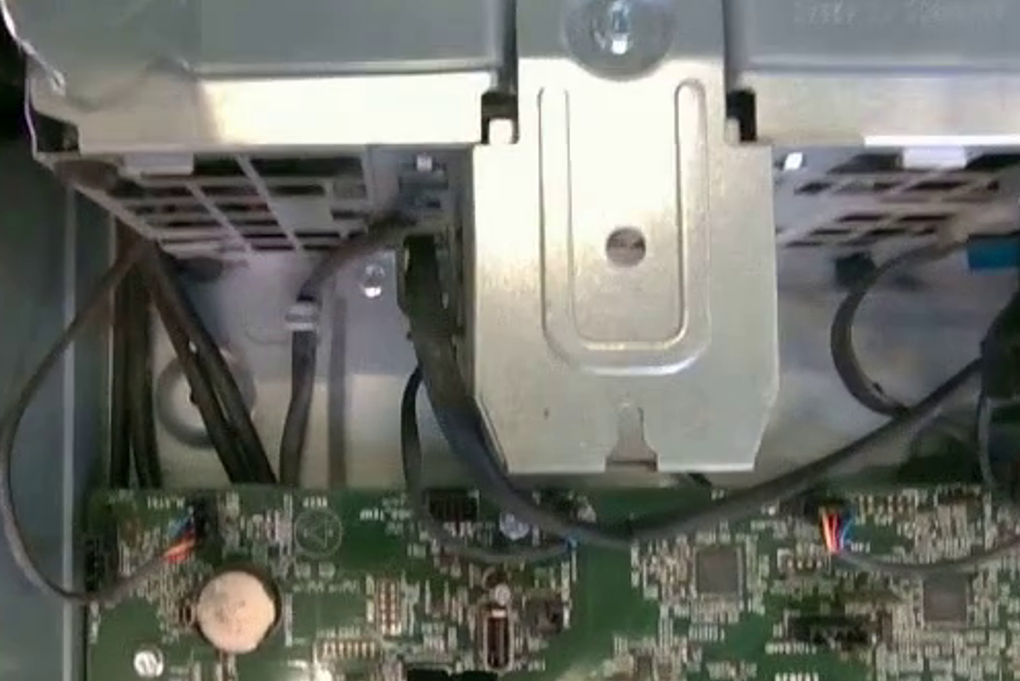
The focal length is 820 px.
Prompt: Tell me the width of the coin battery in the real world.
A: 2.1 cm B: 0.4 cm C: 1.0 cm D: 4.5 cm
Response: A

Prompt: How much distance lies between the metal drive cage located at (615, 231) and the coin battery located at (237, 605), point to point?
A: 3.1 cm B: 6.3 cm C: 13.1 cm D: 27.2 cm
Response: C

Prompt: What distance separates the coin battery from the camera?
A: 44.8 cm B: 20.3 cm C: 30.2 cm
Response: B

